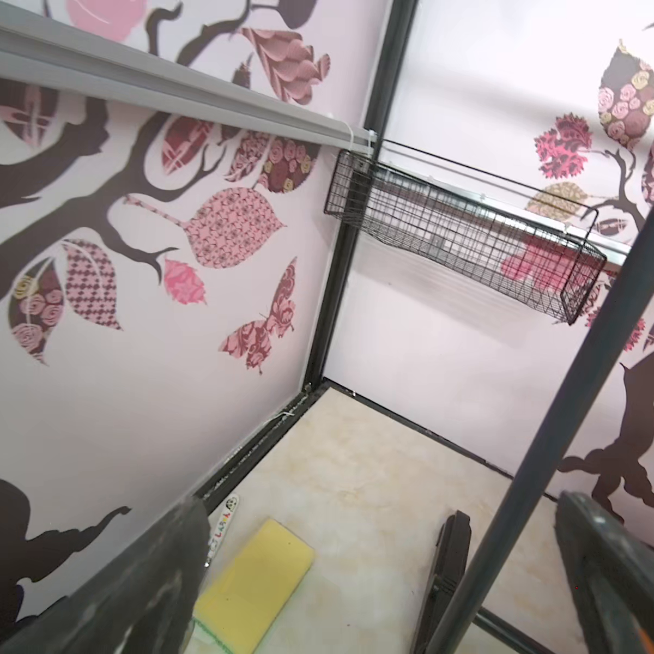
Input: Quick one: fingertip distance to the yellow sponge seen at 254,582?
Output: 38.9 cm
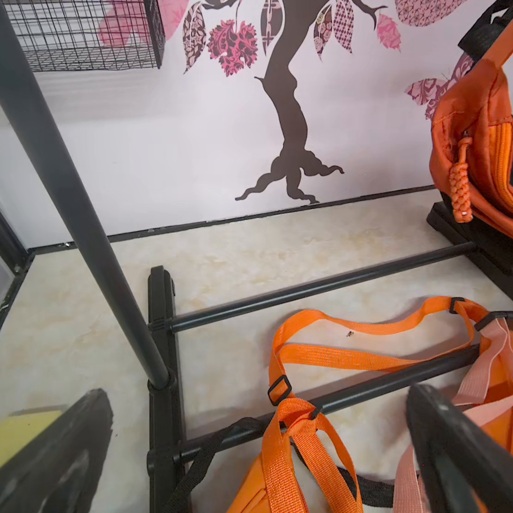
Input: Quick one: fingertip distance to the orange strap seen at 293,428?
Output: 26.4 cm
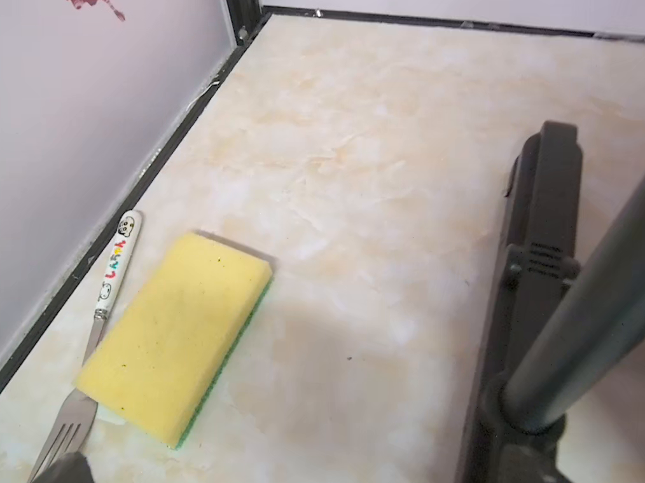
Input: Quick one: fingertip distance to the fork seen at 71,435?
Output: 21.0 cm
